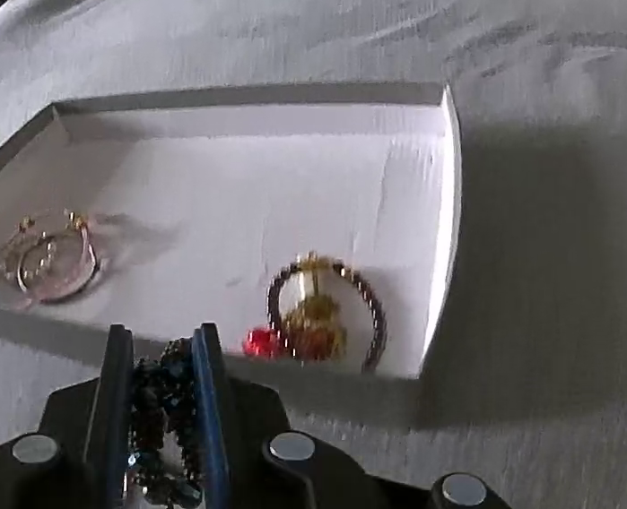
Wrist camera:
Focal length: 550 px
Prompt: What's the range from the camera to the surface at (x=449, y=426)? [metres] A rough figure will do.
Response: 0.20 metres

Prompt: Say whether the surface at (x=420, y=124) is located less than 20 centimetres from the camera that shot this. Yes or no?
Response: No

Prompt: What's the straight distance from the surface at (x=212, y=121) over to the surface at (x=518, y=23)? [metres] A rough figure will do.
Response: 0.29 metres

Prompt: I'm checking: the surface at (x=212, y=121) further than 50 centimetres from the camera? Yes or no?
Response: No

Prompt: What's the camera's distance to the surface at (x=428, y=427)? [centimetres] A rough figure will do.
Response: 20 centimetres

